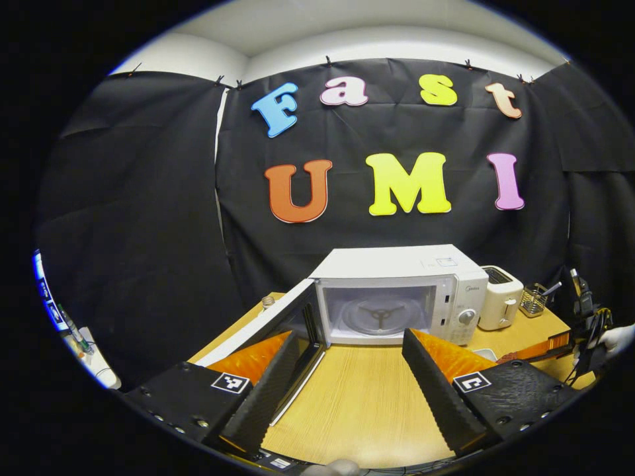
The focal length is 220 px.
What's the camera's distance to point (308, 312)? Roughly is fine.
About 44 cm.
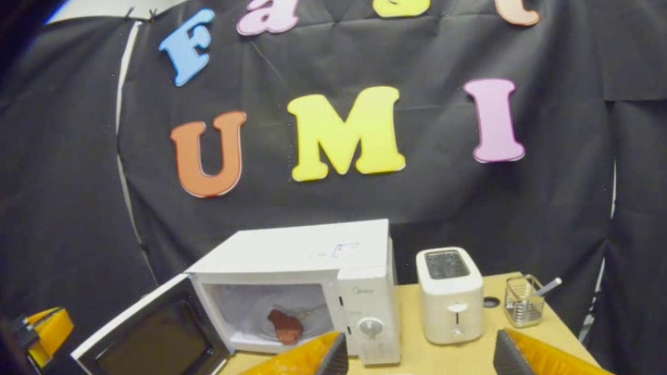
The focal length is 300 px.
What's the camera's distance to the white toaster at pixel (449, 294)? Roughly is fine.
About 48 cm.
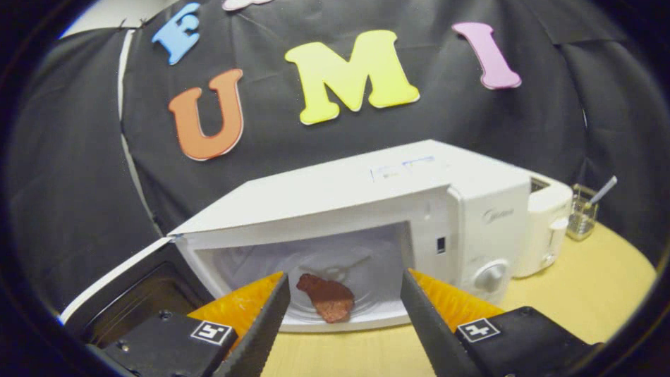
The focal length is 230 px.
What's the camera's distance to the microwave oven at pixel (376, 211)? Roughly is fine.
About 19 cm.
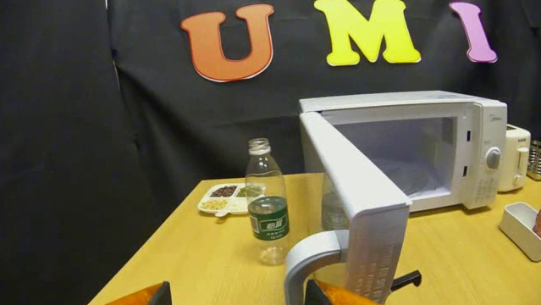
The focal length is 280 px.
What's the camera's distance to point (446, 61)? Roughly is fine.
About 79 cm.
